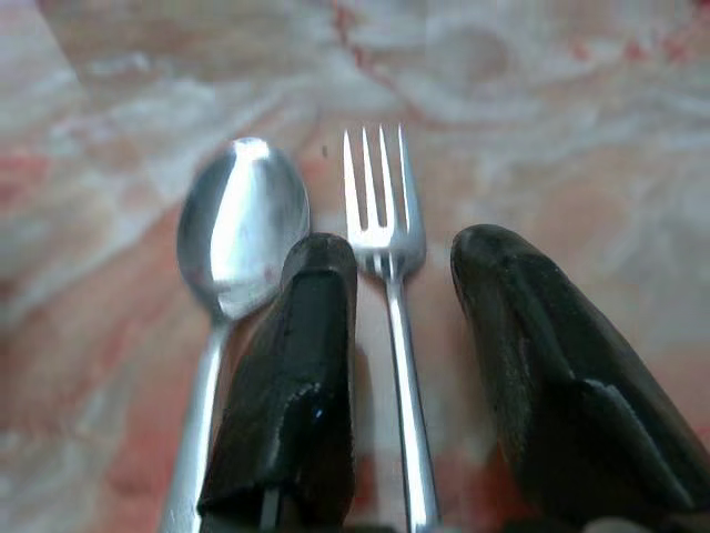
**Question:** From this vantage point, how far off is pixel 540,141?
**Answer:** 6.2 inches

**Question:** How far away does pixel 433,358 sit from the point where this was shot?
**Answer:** 4.0 inches

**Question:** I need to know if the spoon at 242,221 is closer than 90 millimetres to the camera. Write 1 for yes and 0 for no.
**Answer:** 0

